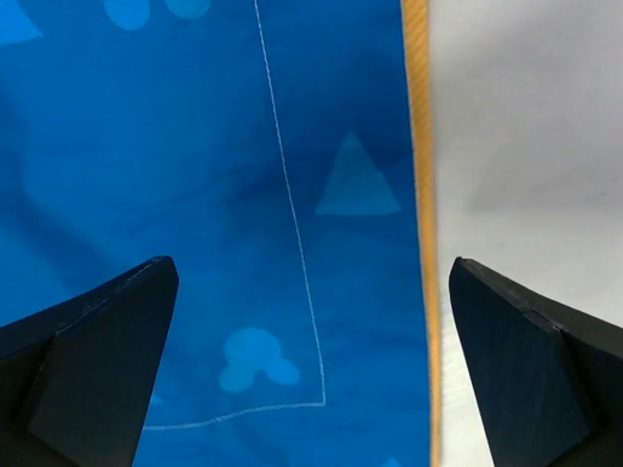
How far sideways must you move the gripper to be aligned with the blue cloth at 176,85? 1.8 inches to the left.
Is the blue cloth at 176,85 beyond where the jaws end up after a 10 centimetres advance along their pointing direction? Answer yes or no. No
